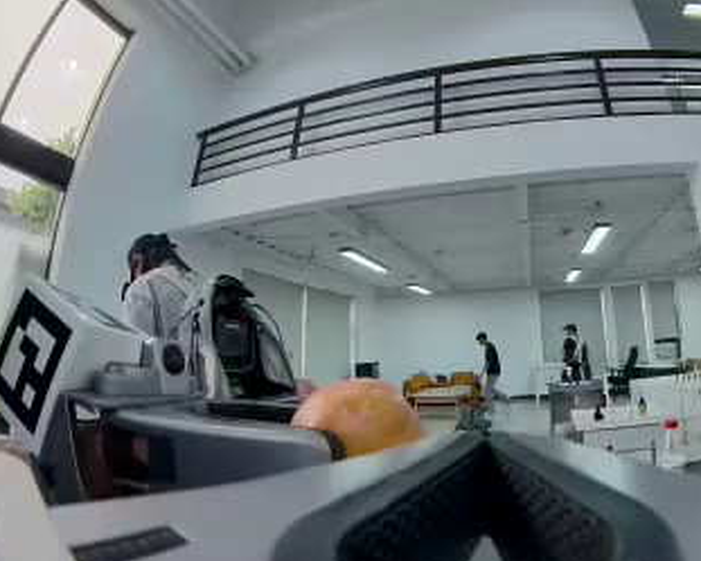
Query: The spot at pixel <442, 12> vs the spot at pixel <235, 1>: is the first one nearer the camera? (Y/N)
Result: Y
Query: Of the two, the spot at pixel <323, 183> and the spot at pixel <695, 262>, which is closest to the camera? Answer in a sentence.
Result: I'd say the spot at pixel <323, 183>.
Query: Between the spot at pixel <596, 100> and the spot at pixel <643, 300>, how much farther out is the latter in meters? Tell me briefly.
Result: Estimated 2.02 metres.
Query: Less than 6 metres between the lens and the spot at pixel <515, 118>? (Y/N)
Result: Y
Query: Estimate, in the real 3D scene, the distance from the spot at pixel <643, 300> to the spot at pixel <323, 183>. Measure in meters. Tell me briefly.
Result: Around 5.06 metres, point to point.
Query: I want to know how far the spot at pixel <695, 262> is from the spot at pixel <515, 118>. Measure in meters. Tell me briefly.
Result: approx 4.46 metres
